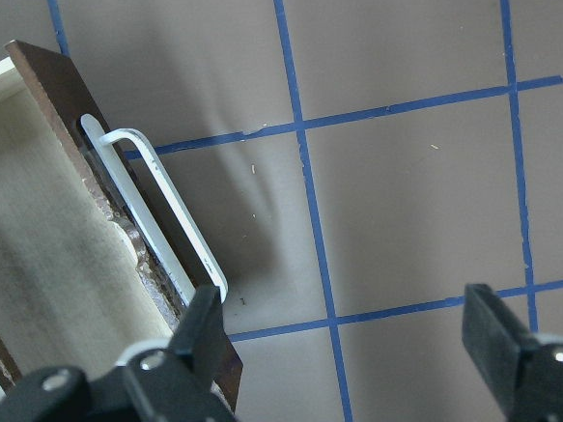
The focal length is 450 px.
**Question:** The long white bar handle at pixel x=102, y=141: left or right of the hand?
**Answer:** left

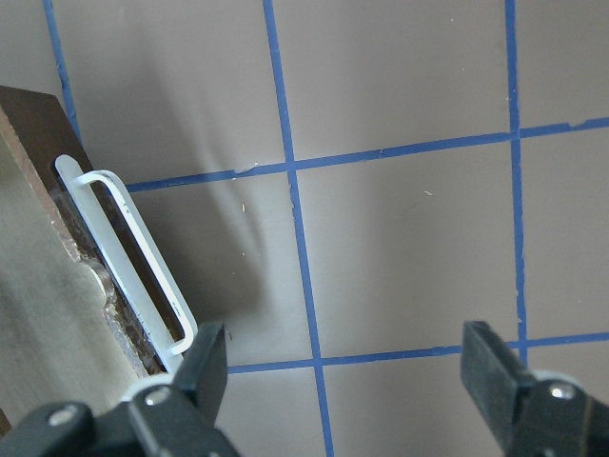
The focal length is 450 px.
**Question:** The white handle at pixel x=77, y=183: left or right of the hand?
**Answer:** left

